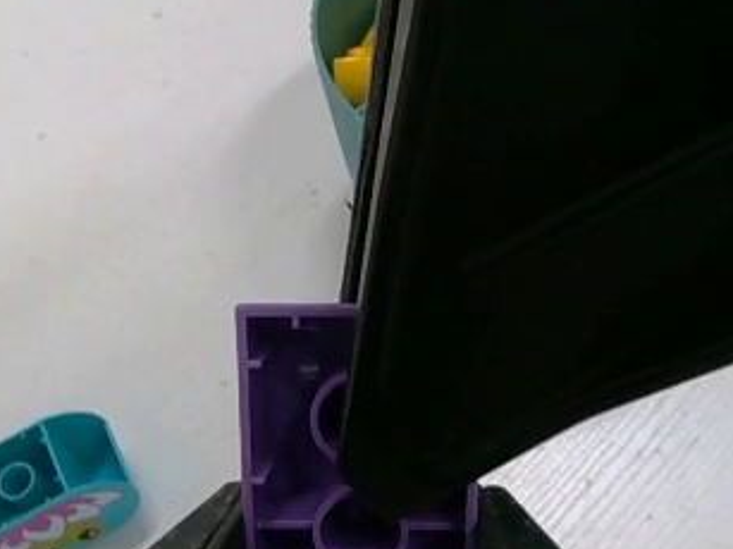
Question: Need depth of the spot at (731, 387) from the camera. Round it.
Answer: ~33 cm

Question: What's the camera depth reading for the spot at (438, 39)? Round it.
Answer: ~9 cm

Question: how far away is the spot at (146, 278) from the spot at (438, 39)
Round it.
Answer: ~32 cm

